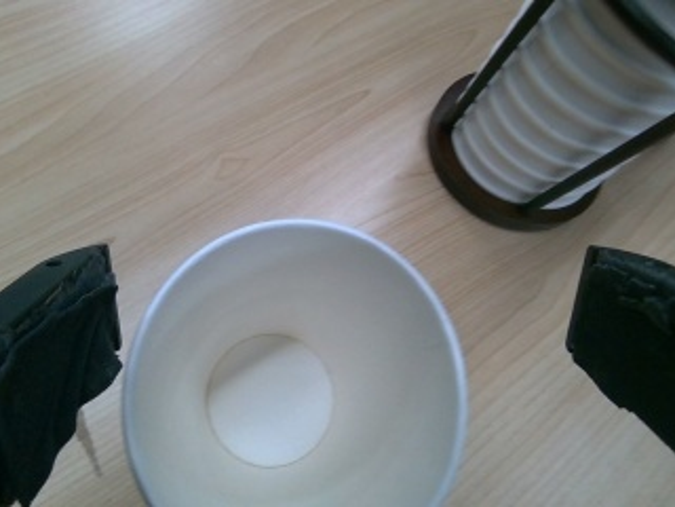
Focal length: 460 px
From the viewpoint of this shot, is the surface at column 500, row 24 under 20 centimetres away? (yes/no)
no

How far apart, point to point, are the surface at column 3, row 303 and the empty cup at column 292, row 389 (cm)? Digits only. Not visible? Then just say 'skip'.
16.2

